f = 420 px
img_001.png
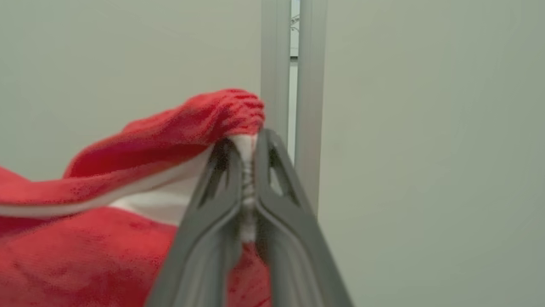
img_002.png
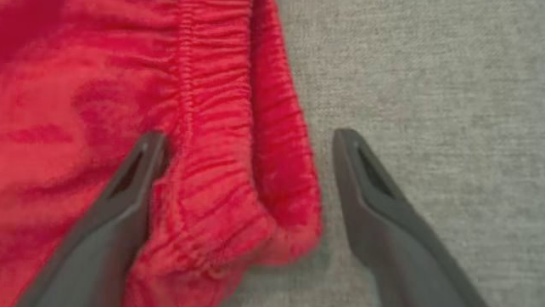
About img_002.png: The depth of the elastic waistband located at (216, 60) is ten centimetres.
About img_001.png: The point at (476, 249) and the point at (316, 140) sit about twenty-three centimetres from each other.
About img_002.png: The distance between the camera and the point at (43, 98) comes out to ten centimetres.
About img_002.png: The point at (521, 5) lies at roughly twelve centimetres from the camera.
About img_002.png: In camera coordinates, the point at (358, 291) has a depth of ten centimetres.
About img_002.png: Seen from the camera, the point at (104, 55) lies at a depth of ten centimetres.
